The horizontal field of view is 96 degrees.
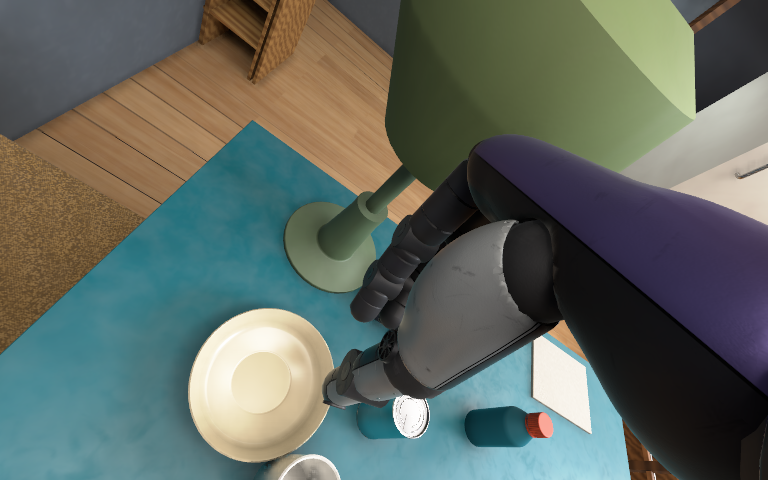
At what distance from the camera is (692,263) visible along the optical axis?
0.258 ft

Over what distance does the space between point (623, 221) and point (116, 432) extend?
1.793 ft

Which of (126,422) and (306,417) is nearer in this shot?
(126,422)

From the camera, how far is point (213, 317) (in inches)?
20.40

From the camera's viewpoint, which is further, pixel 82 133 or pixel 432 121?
pixel 82 133

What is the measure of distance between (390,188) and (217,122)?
1404mm

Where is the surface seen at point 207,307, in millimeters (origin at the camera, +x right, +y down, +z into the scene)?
(-267, 102, 520)

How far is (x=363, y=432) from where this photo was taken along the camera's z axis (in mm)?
559

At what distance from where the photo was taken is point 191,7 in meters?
1.525

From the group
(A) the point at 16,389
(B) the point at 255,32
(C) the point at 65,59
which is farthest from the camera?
(B) the point at 255,32

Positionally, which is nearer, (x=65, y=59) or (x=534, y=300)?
(x=534, y=300)

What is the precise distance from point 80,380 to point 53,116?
1286 mm

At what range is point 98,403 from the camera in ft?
1.344

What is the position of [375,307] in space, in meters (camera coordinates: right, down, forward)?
(-0.007, 0.053, 0.272)

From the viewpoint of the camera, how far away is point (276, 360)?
534 mm

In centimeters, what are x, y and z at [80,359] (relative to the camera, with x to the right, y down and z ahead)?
(-36.9, 14.5, 41.8)

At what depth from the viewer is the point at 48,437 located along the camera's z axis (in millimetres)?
377

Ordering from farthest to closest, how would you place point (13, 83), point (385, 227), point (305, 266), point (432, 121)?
point (13, 83)
point (385, 227)
point (305, 266)
point (432, 121)

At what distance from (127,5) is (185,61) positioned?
446 millimetres

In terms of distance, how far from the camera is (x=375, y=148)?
7.023 feet

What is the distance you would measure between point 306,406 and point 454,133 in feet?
1.462

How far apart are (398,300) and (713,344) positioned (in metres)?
0.230

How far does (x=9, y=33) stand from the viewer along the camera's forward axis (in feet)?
2.975
